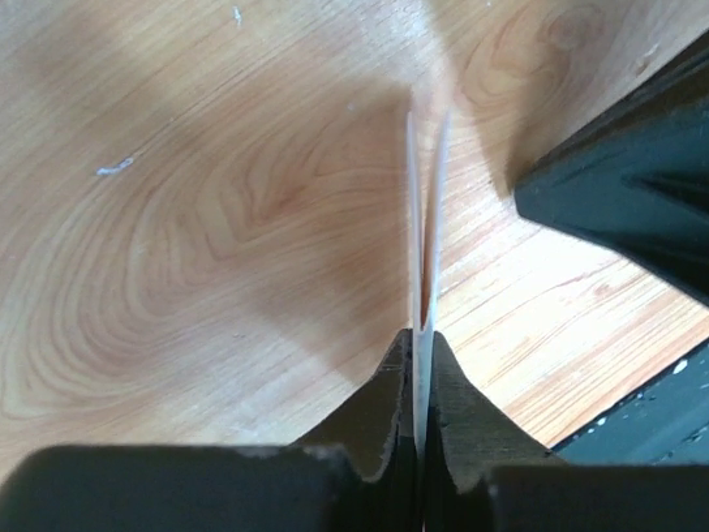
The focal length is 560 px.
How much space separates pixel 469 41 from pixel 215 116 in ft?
0.186

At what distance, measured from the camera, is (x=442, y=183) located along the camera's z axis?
0.142 metres

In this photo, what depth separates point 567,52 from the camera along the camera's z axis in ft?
0.430

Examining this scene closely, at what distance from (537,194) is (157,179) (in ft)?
0.282

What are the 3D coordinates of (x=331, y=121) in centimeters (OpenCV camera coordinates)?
(-0.5, -3.1, 12.4)

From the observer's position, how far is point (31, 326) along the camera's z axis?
0.131m

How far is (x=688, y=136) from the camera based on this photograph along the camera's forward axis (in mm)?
93

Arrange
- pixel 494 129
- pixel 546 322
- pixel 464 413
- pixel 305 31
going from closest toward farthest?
pixel 464 413
pixel 305 31
pixel 494 129
pixel 546 322

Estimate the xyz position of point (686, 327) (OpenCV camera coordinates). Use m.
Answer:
(0.138, 0.026, 0.218)

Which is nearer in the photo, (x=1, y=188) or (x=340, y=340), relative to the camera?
(x=1, y=188)

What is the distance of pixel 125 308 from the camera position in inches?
5.31

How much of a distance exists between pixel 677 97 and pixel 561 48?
0.143 feet

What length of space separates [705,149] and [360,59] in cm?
7.0

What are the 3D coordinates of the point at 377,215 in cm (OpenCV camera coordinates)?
(0.6, -1.2, 14.1)

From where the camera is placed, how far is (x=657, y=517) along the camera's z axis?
0.095 feet

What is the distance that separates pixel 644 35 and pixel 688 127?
5.9 cm

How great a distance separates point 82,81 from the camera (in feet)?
0.350

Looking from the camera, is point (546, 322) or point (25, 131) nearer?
point (25, 131)

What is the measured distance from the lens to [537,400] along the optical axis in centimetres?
21.2

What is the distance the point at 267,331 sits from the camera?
151mm

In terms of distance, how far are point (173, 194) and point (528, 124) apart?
86 mm

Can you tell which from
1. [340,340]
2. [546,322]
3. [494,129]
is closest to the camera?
[494,129]

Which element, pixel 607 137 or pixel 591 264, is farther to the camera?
pixel 591 264
